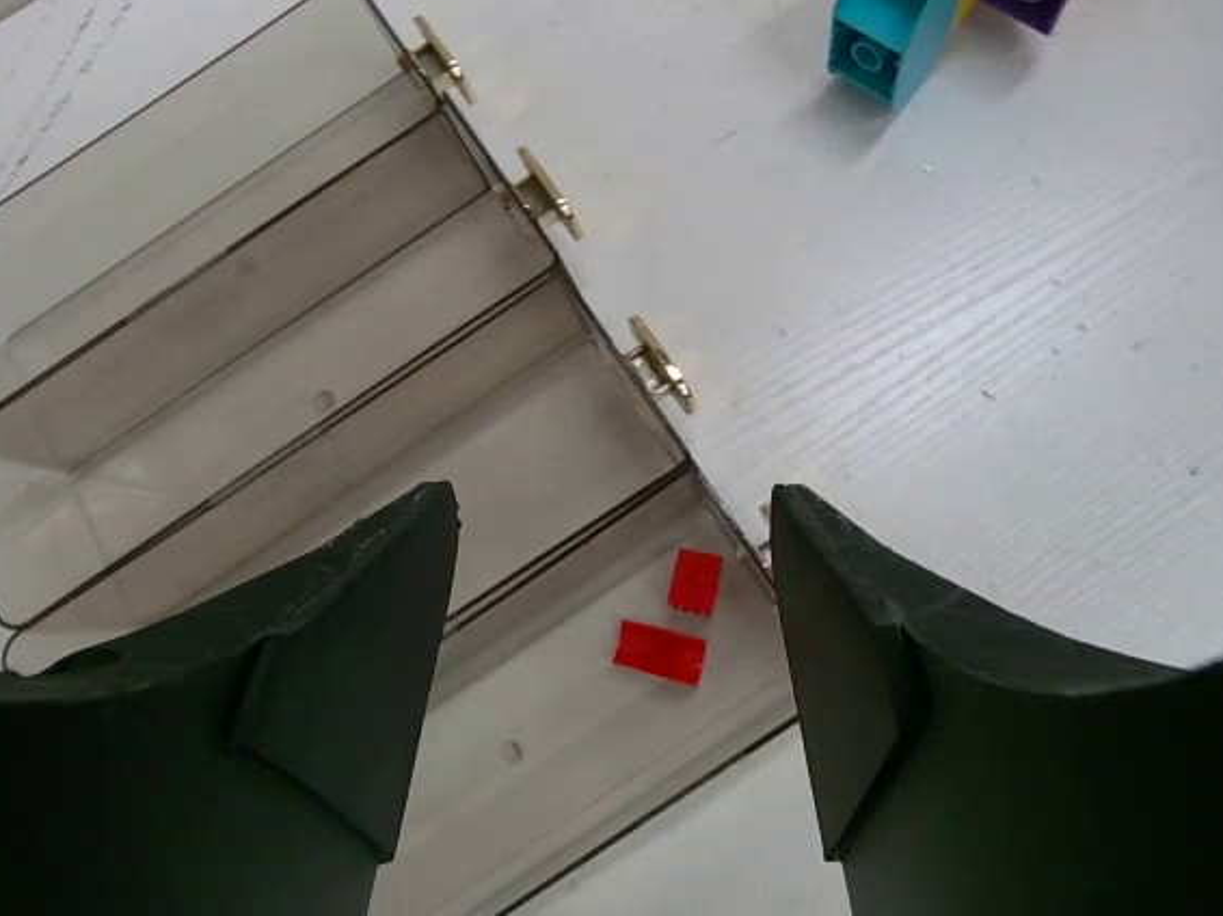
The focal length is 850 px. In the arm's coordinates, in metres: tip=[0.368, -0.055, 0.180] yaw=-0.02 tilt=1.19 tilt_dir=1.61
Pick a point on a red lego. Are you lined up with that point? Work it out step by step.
Red lego: at (668, 655)
Where the gripper would land if it went straight down: (690, 583)
Error right in the picture ~ -0.011 m
Error up in the picture ~ -0.023 m
Picture right, in the arm's axes = (cos(yaw), sin(yaw)) = (cos(-0.02), sin(-0.02)) = (1.000, -0.020)
Picture up, in the arm's axes = (-sin(yaw), cos(yaw)) = (0.020, 1.000)
Move = error right * picture right + error up * picture up = -0.011 * (1.000, -0.020) + (-0.023) * (0.020, 1.000) = (-0.011, -0.023) m
Goal = tip + move = (0.368, -0.055) + (-0.011, -0.023) = (0.357, -0.078) m
Length of the move = sqrt((-0.011)**2 + (-0.023)**2) = 0.025 m
Lined up (within 0.02 m)? 0.025 >= 0.02, so no
